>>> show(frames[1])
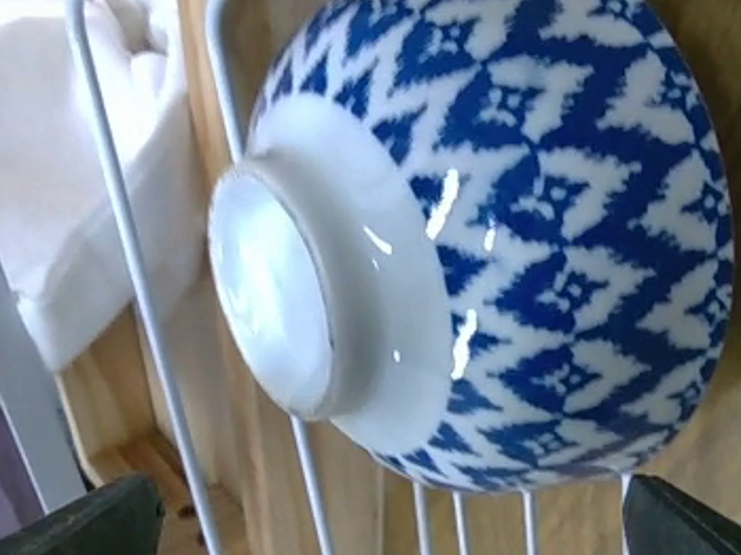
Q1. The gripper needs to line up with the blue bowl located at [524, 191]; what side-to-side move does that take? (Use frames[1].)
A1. Right by 2.1 centimeters

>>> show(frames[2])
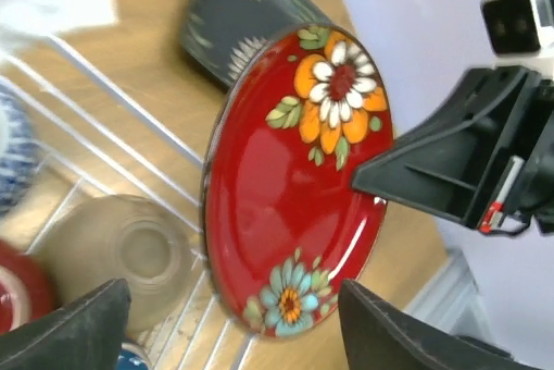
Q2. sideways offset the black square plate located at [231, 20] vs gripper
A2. Left by 1.4 centimeters

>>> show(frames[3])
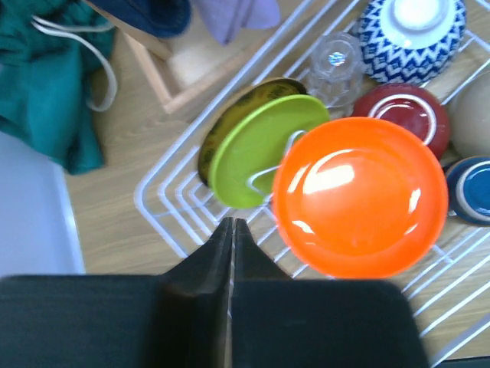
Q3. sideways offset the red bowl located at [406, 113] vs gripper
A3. Right by 15.7 centimeters

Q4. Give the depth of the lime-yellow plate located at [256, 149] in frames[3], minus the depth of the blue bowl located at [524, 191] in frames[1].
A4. 19.3 centimeters

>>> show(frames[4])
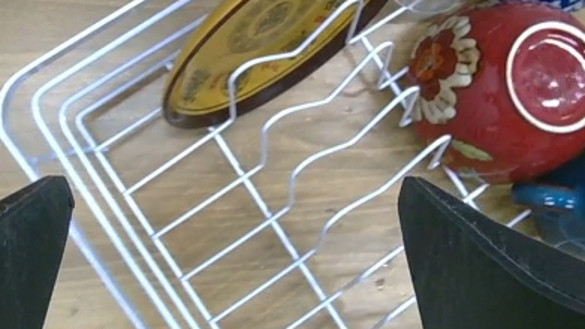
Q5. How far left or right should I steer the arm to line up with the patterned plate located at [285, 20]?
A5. Right by 2.1 centimeters

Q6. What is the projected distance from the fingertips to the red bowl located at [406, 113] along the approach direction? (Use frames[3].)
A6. 15.2 centimeters

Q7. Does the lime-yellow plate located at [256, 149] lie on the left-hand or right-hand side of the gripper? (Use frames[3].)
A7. Right

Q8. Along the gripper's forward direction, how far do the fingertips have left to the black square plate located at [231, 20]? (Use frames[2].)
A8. 40.6 centimeters

